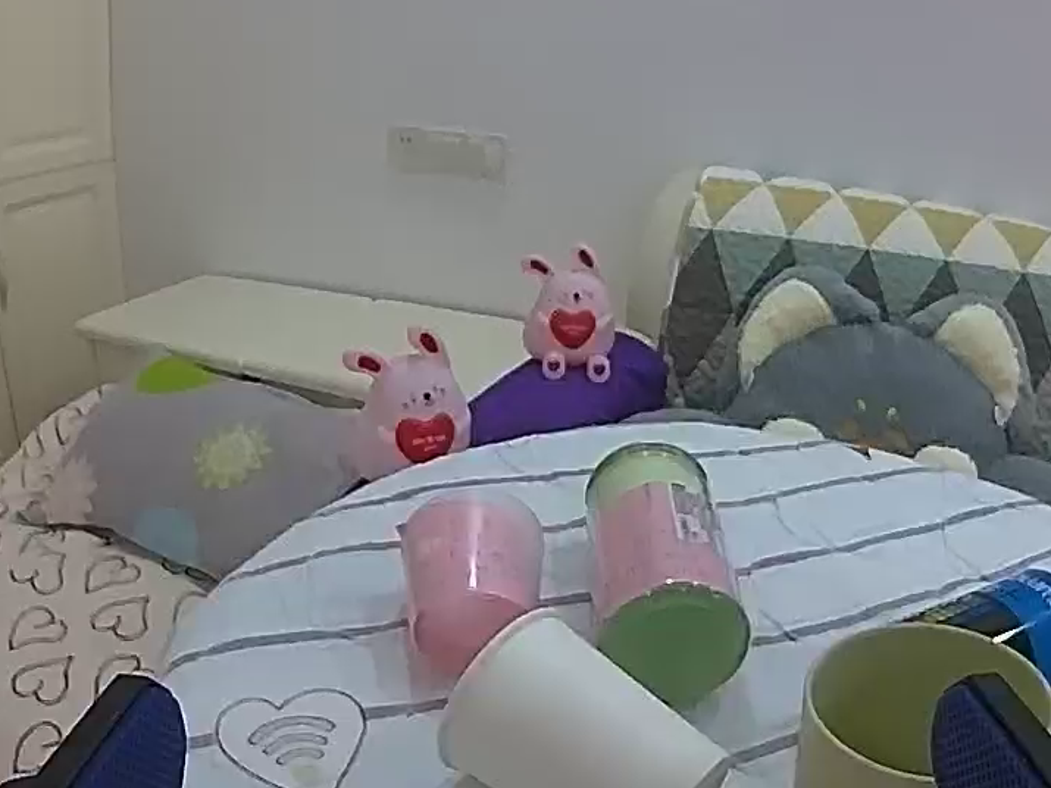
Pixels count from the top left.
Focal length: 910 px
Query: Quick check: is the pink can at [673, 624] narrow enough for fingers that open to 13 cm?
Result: Yes
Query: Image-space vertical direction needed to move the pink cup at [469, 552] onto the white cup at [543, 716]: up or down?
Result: Down
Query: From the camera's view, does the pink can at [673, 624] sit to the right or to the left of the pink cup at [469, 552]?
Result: Right
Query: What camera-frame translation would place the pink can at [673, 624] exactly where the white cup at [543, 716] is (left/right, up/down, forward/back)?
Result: Left by 5.3 cm, down by 1.6 cm, back by 7.1 cm
